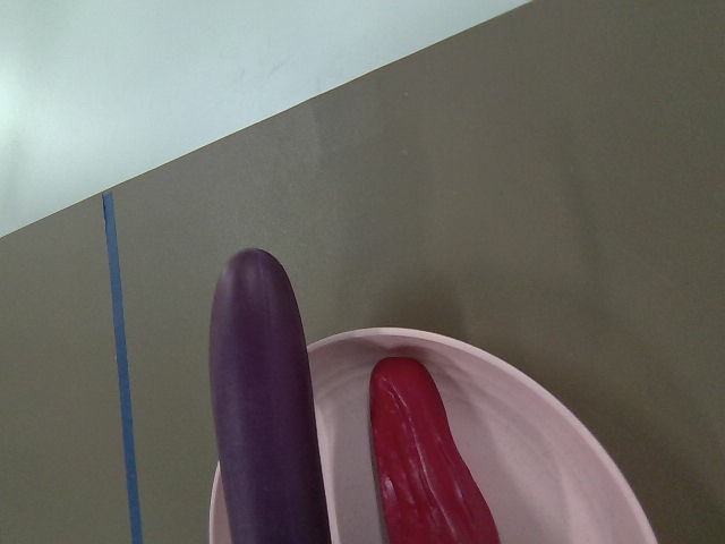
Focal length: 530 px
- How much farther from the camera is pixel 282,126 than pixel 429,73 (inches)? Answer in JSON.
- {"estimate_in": 1.7}
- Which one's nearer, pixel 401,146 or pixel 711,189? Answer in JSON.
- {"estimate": "pixel 711,189"}
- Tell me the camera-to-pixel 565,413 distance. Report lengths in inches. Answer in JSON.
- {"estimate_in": 7.3}
